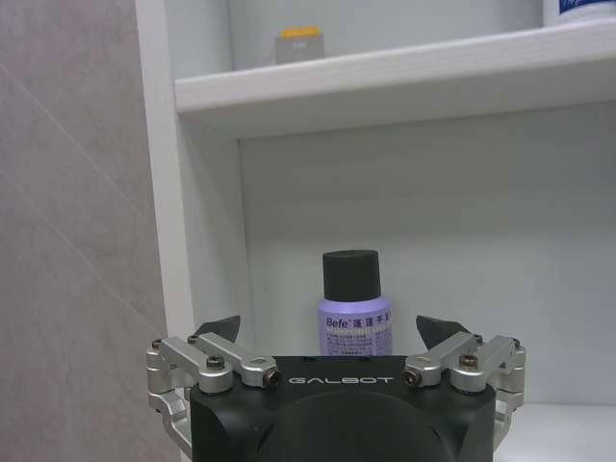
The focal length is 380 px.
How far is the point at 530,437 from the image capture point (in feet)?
0.765

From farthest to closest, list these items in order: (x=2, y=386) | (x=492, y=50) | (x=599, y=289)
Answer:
(x=2, y=386)
(x=599, y=289)
(x=492, y=50)

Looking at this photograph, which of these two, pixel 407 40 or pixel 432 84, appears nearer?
pixel 432 84

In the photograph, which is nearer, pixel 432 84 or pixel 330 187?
pixel 432 84

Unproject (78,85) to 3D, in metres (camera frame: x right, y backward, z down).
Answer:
(-0.203, -0.329, -0.132)

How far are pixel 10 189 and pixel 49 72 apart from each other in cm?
11.5

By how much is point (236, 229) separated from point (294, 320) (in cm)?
8.6

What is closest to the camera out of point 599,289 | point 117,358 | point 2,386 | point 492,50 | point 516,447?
point 492,50

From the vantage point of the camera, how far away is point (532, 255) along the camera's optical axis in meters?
0.265

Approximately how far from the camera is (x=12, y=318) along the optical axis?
1.200 feet

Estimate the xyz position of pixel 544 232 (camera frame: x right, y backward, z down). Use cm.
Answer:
(16.4, -26.2, -0.2)

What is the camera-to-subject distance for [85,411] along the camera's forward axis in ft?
1.170

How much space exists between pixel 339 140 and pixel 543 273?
0.571ft

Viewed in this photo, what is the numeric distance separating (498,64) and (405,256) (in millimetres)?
145

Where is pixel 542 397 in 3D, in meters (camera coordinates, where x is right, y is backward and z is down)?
(0.168, -0.271, 0.117)

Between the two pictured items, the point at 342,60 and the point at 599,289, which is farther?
the point at 599,289

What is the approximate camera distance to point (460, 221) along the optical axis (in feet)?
0.893

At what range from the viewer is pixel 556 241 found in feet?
0.857

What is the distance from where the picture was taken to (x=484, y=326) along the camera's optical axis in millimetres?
276

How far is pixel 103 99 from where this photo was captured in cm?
32.5

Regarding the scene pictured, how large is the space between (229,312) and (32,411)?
0.899 feet

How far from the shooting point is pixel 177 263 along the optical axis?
0.681ft

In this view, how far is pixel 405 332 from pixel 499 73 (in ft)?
0.611
